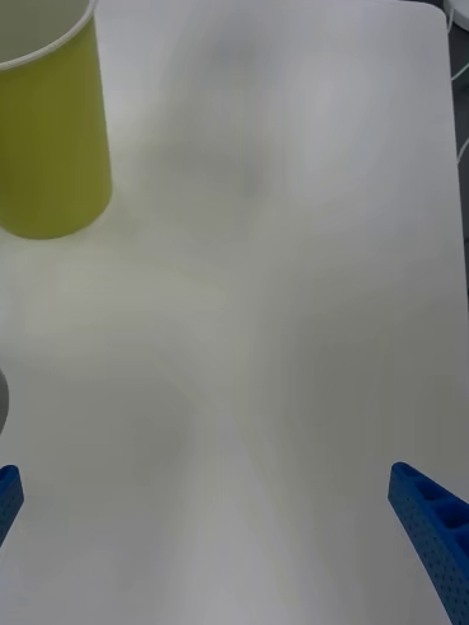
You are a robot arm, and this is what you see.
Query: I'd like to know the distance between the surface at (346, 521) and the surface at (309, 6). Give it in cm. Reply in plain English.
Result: The surface at (346, 521) and the surface at (309, 6) sit about 83.0 cm from each other.
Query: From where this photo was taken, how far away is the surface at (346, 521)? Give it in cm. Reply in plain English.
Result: Looking through the camera, the surface at (346, 521) is about 43.4 cm away.
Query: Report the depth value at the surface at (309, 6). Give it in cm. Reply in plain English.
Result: The surface at (309, 6) sits 87.5 cm from the camera.
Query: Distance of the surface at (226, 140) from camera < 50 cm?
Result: No.
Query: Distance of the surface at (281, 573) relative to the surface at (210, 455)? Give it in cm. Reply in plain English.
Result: Taking depth into account, the surface at (210, 455) and the surface at (281, 573) are 11.7 cm apart.
